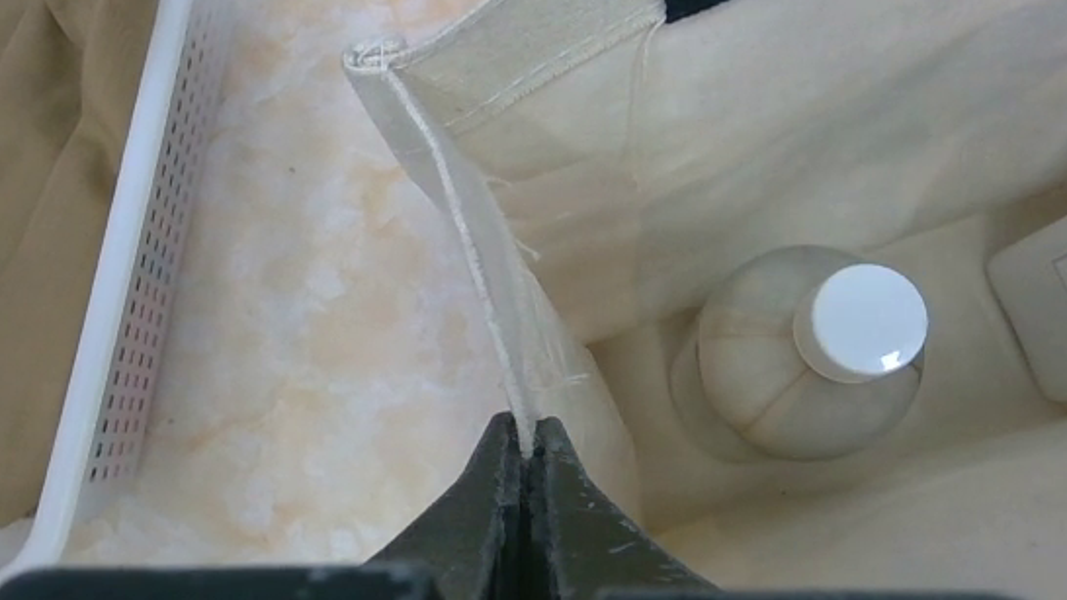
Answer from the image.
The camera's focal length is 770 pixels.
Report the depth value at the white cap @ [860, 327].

The camera is 20 cm from the white cap @ [860, 327].

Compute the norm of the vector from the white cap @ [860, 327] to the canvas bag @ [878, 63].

Best guess: 9 cm.

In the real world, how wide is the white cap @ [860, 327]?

About 3 cm, judging by the image.

